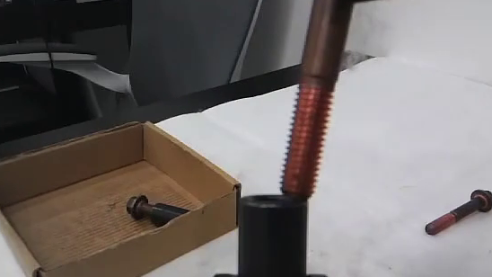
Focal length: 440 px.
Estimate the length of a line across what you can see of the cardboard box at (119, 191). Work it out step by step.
Real size ≈ 15.6 cm
Opposite edges: (11, 246), (198, 153)
Size in the image = √((198 − 11)² + (246 − 153)²) = 209 px
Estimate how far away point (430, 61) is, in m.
0.698
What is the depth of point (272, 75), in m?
0.685
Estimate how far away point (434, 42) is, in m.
0.683
